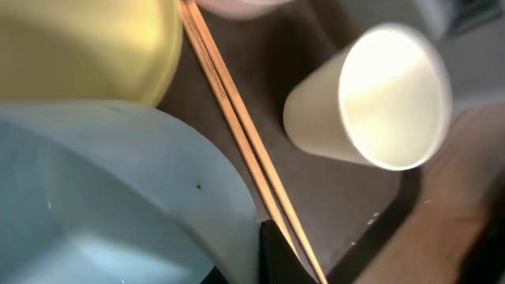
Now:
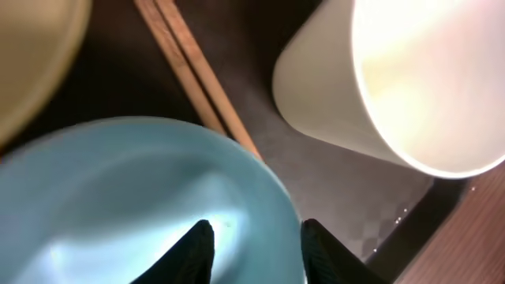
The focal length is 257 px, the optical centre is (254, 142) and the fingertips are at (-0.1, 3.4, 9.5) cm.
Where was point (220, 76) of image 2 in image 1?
[247, 107]
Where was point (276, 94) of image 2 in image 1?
[285, 121]
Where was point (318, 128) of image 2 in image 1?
[316, 143]
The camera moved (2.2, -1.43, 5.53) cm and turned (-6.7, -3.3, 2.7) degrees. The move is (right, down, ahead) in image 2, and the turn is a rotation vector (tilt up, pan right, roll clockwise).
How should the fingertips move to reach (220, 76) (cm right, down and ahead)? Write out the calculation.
Match in image 1: (247, 107)
Lens distortion: small
With the camera's turn undone = (247, 107) rotated by (6.7, 3.3, -2.7) degrees = (259, 76)
Parallax in x = 259 − 220 = 39 px
Pixels from centre = 259 − 254 = 5 px
Depth = (focal length × move right − pixels from centre × move ahead) / parallax = (257 × 2.2 − 5 × 5.53) / 39 = (565.4 − 27.65) / 39 = 537.75 / 39 = 13.8 cm
Right of the camera = (x − centre x) × depth / focal length = (220 − 254) × 13.8 / 257 = -1.8 cm
Down from the camera = (y − centre y) × depth / focal length = (76 − 142) × 13.8 / 257 = -3.5 cm
From the fingertips = (right, down, depth) − fingertips = (-1.8, -3.5, 13.8) − (-0.1, 3.4, 9.5) = (-1.7, -6.9, 4.3) cm
Is that point where the fingertips would close? no
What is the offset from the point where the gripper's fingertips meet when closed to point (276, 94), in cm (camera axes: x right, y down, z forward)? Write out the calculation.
Match in image 1: (285, 121)
Lens distortion: small
With the camera's turn undone = (285, 121) rotated by (6.7, 3.3, -2.7) degrees = (299, 88)
Parallax in x = 299 − 276 = 23 px
Pixels from centre = 299 − 254 = 45 px
Depth = (focal length × move right − pixels from centre × move ahead) / parallax = (257 × 2.2 − 45 × 5.53) / 23 = (565.4 − 248.85) / 23 = 316.55 / 23 = 13.8 cm
Right of the camera = (x − centre x) × depth / focal length = (276 − 254) × 13.8 / 257 = 1.2 cm
Down from the camera = (y − centre y) × depth / focal length = (94 − 142) × 13.8 / 257 = -2.6 cm
From the fingertips = (right, down, depth) − fingertips = (1.2, -2.6, 13.8) − (-0.1, 3.4, 9.5) = (1.3, -6.0, 4.3) cm
Is that point where the fingertips would close? no
